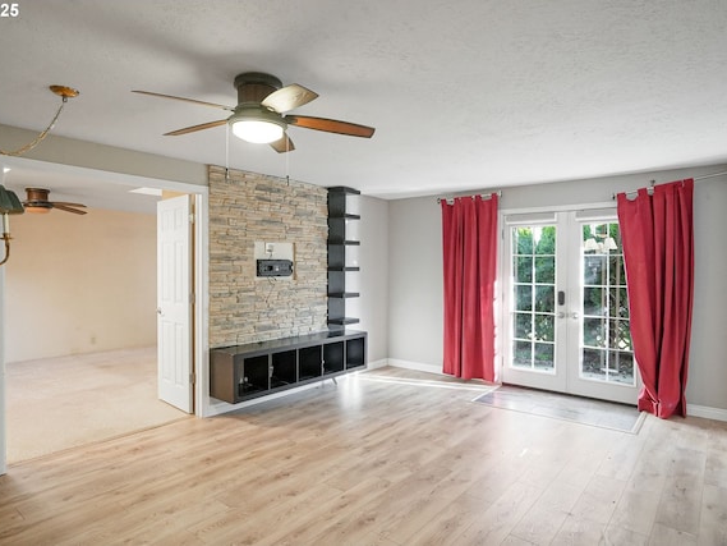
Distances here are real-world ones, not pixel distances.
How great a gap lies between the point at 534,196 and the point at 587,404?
2.39 metres

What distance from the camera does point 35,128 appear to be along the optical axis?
3379mm

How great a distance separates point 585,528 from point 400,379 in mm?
3531

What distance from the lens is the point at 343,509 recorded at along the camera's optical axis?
2767 millimetres

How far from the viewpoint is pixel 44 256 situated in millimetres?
7451

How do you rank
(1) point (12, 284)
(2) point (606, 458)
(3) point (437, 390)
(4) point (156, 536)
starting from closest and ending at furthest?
(4) point (156, 536)
(2) point (606, 458)
(3) point (437, 390)
(1) point (12, 284)

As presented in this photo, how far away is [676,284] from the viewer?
14.5 feet

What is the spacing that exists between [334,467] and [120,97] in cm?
279

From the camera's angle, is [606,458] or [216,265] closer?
[606,458]

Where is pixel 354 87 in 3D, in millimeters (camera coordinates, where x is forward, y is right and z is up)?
(2557, -49, 1024)

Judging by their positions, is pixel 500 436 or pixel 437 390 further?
pixel 437 390

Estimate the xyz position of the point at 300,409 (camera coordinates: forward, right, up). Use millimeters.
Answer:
(4700, -635, -1386)

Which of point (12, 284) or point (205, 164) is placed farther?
point (12, 284)

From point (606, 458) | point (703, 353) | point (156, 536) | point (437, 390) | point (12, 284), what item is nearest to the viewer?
point (156, 536)

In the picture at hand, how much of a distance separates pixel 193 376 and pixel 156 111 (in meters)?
2.60

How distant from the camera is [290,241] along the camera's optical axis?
5.35 meters

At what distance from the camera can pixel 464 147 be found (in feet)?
12.5

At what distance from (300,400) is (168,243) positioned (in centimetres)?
218

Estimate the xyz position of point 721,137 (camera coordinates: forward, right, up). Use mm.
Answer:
(3422, 2671, 1011)

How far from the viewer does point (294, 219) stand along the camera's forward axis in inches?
213

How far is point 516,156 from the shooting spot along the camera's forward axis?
4.09 metres

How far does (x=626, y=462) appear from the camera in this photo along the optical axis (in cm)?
343

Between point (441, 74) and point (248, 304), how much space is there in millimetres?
3279
